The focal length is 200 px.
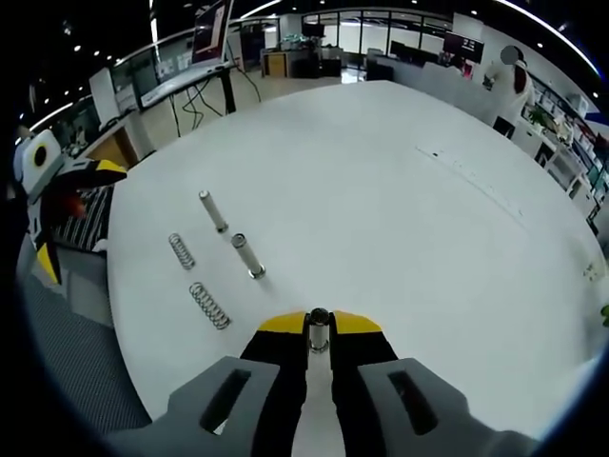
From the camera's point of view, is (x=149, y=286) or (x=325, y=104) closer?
(x=149, y=286)

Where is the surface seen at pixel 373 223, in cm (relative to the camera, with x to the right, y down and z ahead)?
(7.1, -0.3, 22.8)

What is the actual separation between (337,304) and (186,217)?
22.6 cm

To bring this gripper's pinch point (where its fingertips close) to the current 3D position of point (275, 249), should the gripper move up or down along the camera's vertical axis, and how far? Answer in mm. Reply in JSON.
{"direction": "up", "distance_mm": 37}

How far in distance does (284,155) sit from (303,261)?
0.658 feet

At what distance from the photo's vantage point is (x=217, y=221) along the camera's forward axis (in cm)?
21.4

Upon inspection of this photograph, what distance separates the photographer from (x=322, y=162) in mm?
306

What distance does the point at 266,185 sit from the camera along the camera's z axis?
10.86 inches

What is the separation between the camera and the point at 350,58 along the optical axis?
3.574 meters

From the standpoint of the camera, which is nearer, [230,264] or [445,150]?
[230,264]

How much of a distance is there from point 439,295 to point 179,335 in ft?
0.868

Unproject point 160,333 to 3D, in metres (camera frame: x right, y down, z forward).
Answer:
(-0.160, 0.113, 0.144)

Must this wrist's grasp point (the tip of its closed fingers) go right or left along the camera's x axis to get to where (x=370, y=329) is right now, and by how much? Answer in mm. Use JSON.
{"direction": "right", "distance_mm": 23}

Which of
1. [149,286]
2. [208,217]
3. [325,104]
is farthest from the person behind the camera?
[325,104]

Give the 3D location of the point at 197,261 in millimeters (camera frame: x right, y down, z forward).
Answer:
(-131, 40, 201)

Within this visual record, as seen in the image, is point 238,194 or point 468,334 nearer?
point 468,334

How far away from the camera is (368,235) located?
217 mm

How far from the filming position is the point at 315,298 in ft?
0.575

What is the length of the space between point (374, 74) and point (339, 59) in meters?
1.017

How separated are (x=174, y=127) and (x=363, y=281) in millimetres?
3067

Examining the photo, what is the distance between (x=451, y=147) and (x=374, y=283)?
1.327 feet

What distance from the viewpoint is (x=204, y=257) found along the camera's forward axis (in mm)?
204

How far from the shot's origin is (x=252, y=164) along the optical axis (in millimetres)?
311

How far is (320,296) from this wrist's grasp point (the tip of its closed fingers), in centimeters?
5.1

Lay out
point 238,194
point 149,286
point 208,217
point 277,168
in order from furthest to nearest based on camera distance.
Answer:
1. point 277,168
2. point 238,194
3. point 208,217
4. point 149,286

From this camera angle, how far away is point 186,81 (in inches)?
13.83

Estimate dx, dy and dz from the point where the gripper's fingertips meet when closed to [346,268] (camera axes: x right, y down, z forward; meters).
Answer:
(0.030, -0.020, 0.069)
